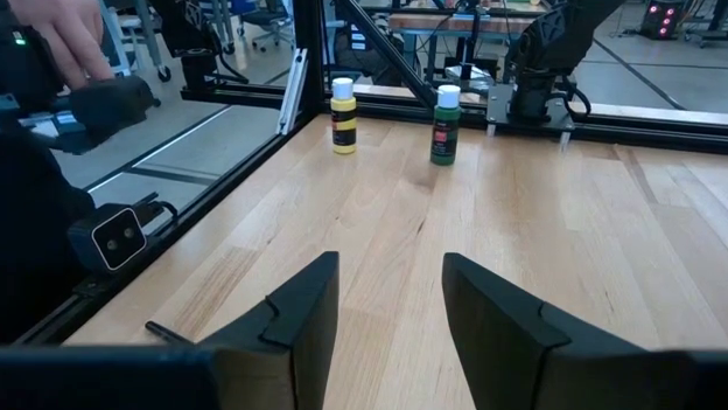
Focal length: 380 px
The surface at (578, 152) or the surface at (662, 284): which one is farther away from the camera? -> Measured from the camera, the farther of the surface at (578, 152) and the surface at (662, 284) is the surface at (578, 152).
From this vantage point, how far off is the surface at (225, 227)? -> The picture puts the surface at (225, 227) at a depth of 395 millimeters.
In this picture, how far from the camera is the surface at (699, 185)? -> The surface at (699, 185) sits 462 millimeters from the camera.
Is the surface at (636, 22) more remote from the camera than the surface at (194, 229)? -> yep
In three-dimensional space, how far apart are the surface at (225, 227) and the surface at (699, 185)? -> The surface at (699, 185) lies at a distance from the surface at (225, 227) of about 559 millimeters.
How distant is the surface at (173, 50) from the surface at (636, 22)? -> The distance of the surface at (636, 22) from the surface at (173, 50) is about 6562 millimeters.
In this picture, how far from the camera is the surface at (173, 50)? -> The depth of the surface at (173, 50) is 682 millimeters.
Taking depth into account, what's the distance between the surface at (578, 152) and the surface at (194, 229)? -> Measured in 3D, the distance from the surface at (578, 152) to the surface at (194, 229) is 515 millimeters.
